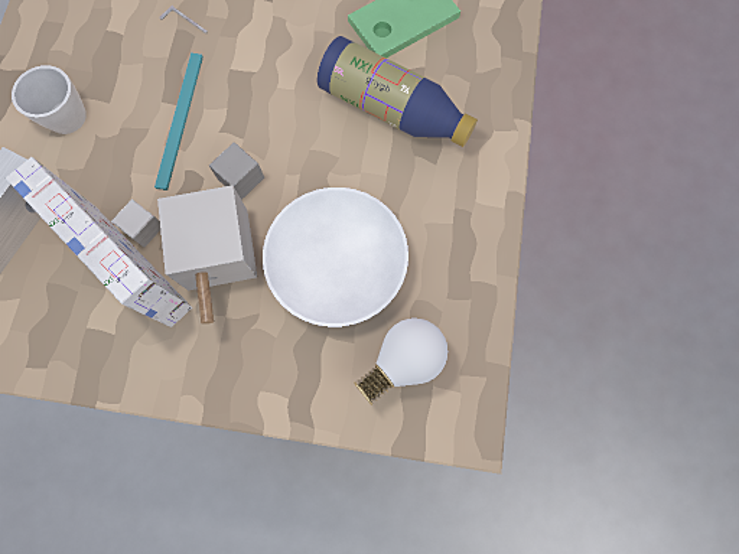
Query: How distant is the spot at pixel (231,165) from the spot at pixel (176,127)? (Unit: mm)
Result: 94 mm
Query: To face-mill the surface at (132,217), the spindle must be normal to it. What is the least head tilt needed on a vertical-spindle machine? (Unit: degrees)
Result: 0 degrees
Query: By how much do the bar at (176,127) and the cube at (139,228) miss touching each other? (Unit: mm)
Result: 25 mm
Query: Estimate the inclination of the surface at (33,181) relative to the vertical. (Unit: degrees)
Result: 90 degrees
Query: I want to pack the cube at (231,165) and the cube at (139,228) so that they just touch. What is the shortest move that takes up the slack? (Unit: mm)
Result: 70 mm
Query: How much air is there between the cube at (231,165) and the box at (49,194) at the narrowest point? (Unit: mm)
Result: 106 mm
